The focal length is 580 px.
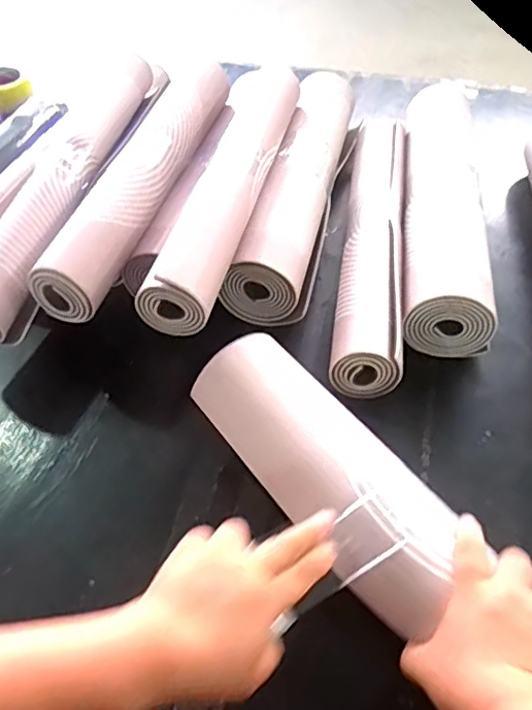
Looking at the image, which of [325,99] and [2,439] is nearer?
[2,439]

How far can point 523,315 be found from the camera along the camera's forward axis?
0.77 metres

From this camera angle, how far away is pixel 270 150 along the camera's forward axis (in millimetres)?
770

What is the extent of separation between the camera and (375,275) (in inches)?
27.28

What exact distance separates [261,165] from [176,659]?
1.907ft

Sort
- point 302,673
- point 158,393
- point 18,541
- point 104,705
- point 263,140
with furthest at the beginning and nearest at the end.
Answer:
1. point 263,140
2. point 158,393
3. point 18,541
4. point 302,673
5. point 104,705

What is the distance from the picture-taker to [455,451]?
0.63 metres

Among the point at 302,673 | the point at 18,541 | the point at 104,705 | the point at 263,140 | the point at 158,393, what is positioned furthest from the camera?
the point at 263,140

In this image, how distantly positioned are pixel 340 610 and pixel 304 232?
0.45 m

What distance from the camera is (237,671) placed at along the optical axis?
14.51 inches

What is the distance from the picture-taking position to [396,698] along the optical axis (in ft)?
1.54

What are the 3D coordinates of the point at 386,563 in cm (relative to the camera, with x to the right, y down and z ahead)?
(9.0, 15.7, 43.9)

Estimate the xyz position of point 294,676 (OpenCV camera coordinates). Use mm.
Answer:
(23, 262, 474)

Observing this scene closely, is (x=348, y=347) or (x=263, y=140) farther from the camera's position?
(x=263, y=140)

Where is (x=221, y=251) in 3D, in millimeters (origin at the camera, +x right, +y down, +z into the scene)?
(-49, -113, 629)

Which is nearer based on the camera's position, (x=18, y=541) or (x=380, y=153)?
(x=18, y=541)

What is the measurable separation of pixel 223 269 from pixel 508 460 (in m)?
0.37

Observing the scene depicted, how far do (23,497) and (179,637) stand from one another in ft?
1.03

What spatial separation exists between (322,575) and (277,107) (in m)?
0.63

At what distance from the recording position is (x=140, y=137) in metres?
0.74

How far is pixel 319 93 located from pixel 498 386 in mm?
558

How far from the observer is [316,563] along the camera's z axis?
1.397 ft

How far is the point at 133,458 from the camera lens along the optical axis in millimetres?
625
